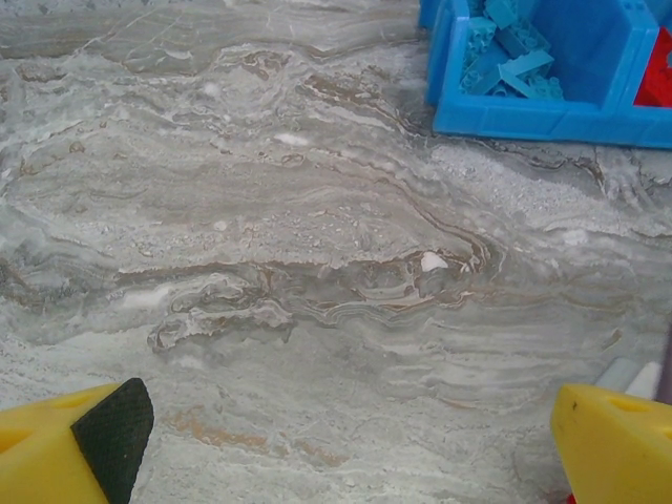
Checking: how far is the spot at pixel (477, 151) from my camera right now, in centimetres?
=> I'd say 40.4 cm.
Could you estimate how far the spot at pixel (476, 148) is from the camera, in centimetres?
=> I'd say 40.5 cm.
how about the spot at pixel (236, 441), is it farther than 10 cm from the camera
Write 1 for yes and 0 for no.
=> 1
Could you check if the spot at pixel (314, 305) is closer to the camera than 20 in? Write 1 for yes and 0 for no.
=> 1
